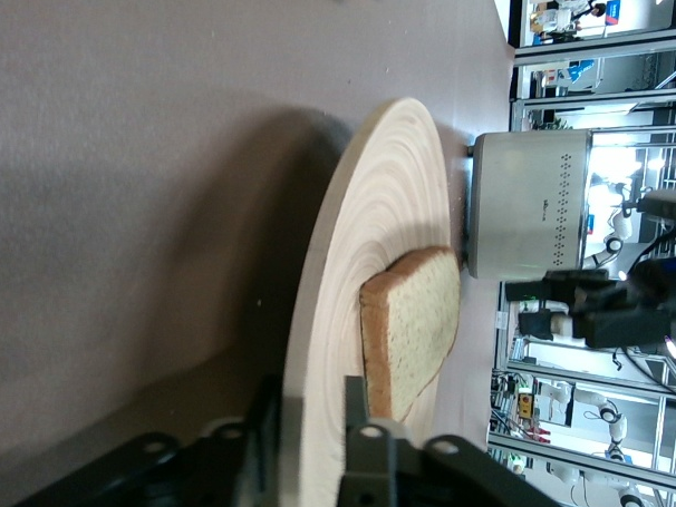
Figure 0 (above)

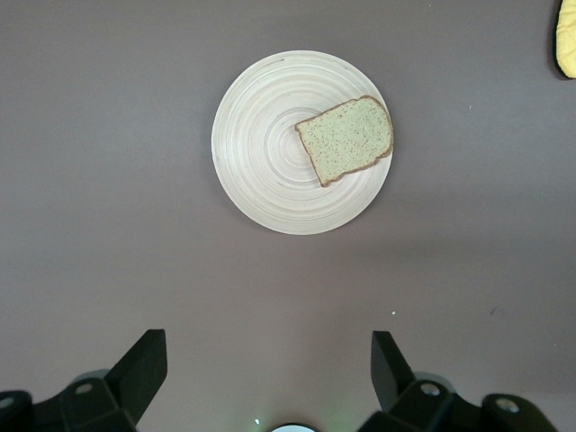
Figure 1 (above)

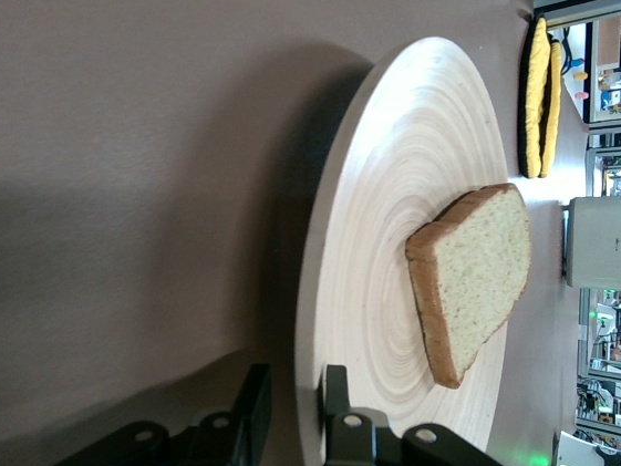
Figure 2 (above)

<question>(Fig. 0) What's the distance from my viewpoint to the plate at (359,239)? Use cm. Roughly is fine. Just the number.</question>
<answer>24</answer>
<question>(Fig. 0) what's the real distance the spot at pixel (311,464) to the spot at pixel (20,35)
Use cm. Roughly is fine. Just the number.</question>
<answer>17</answer>
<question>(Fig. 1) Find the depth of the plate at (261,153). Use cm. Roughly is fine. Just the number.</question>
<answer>61</answer>
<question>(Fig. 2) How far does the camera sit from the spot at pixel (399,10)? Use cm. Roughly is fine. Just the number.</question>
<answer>29</answer>
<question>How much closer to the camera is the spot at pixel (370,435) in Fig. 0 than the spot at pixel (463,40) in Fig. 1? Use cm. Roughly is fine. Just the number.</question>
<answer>46</answer>
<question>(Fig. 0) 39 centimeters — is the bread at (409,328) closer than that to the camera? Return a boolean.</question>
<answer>True</answer>
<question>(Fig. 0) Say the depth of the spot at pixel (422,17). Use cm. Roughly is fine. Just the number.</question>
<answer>43</answer>
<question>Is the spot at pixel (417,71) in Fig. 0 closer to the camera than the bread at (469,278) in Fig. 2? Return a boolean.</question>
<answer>False</answer>
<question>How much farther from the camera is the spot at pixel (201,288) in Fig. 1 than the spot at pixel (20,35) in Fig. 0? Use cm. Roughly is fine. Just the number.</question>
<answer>56</answer>
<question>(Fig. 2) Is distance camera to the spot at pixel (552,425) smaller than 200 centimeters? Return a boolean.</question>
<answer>True</answer>
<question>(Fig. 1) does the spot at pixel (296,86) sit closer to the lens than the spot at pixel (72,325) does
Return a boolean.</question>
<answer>True</answer>
